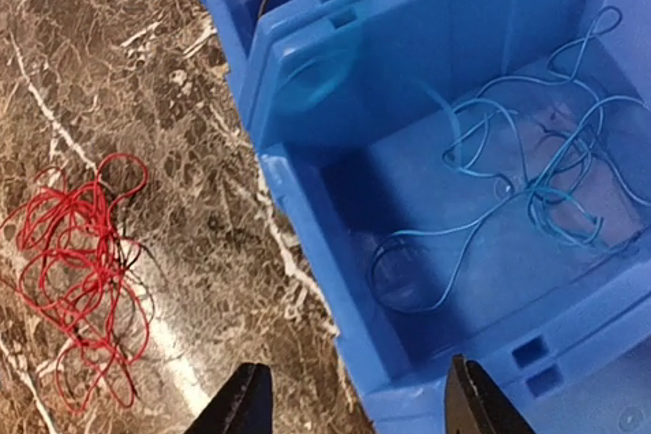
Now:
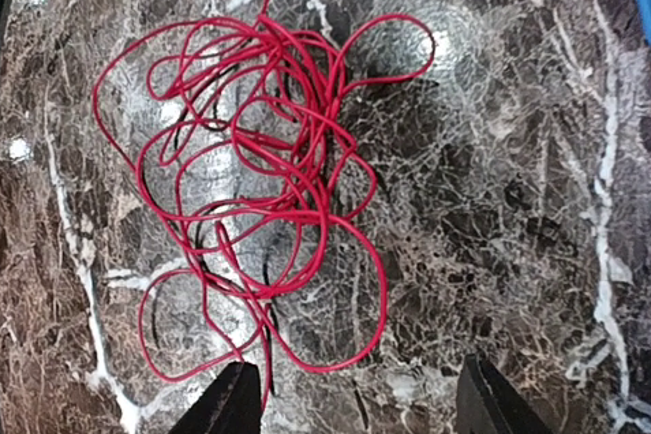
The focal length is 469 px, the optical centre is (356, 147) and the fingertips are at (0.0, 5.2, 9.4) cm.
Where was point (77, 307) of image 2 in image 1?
[28, 400]
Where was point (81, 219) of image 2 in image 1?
[13, 344]
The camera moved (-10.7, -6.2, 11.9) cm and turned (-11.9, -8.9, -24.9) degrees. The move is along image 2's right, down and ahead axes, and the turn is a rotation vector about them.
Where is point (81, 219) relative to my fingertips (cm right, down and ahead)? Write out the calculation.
Match in image 1: (13, 344)
Lens distortion: noticeable, but triangulation still works here
Without the rotation = (13, 344) rotated by (11.9, 8.9, 24.9) degrees = (97, 102)
Disparity in y = 102 - 219 = -117 px
Pixels from centre = 102 - 147 = -45 px
Depth = (focal length × move down - pixels from centre × move ahead) / disparity = (469 × (-6.2) - (-45) × 11.9) / (-117) = (-2907.8 - (-535.5)) / (-117) = -2372.3 / (-117) = 20.3 cm
Right of the camera ≈ -13.7 cm
Down from the camera ≈ 3.5 cm
Offset = (right, down, depth) - fingertips = (-13.7, 3.5, 20.3) - (0.0, 5.2, 9.4) = (-13.7, -1.7, 10.9) cm
Between the fingers? no
